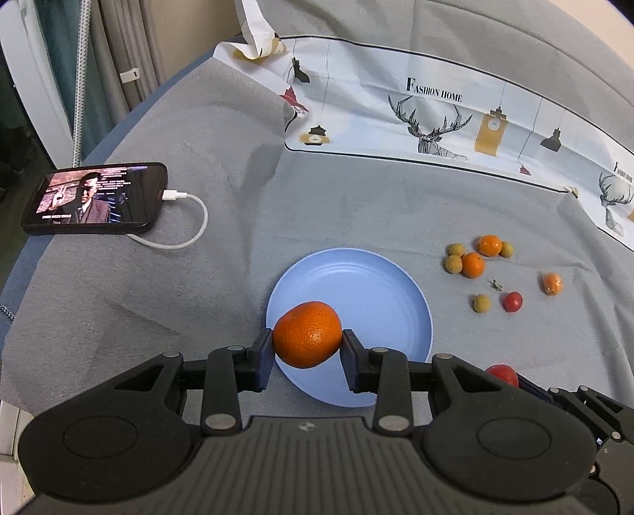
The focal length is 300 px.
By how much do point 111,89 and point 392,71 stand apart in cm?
69.2

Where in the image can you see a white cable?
(206, 218)

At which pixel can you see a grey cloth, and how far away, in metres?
(198,277), 0.273 metres

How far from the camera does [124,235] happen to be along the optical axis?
0.22 m

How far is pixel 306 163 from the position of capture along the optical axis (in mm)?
493

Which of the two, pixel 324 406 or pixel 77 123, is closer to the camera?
pixel 324 406

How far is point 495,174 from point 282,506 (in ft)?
2.07

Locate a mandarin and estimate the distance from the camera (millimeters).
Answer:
[307,335], 129 millimeters

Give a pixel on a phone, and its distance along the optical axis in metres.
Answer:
(95, 198), 0.214 metres

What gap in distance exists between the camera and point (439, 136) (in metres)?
0.55

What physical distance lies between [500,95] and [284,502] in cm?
69.3

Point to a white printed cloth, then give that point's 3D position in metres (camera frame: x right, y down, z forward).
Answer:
(436, 119), at (0.268, -0.307, 0.527)

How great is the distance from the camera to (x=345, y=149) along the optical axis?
523 mm

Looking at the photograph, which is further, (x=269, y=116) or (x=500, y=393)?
(x=269, y=116)

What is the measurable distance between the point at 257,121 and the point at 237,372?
14.44 inches

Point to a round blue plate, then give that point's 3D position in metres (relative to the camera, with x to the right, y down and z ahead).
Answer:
[412,313], at (0.129, 0.061, 0.350)

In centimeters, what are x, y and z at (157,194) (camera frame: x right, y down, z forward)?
(-13.4, -6.2, 23.0)

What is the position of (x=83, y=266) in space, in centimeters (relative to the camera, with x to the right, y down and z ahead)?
(-19.0, 0.1, 19.5)

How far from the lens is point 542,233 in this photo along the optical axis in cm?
44.5

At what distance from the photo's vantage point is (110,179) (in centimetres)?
22.6

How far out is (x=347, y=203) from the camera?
0.45 meters

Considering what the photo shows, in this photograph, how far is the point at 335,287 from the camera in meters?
0.37

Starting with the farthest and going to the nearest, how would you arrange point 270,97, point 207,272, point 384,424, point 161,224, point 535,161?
point 535,161 > point 270,97 > point 207,272 > point 161,224 > point 384,424
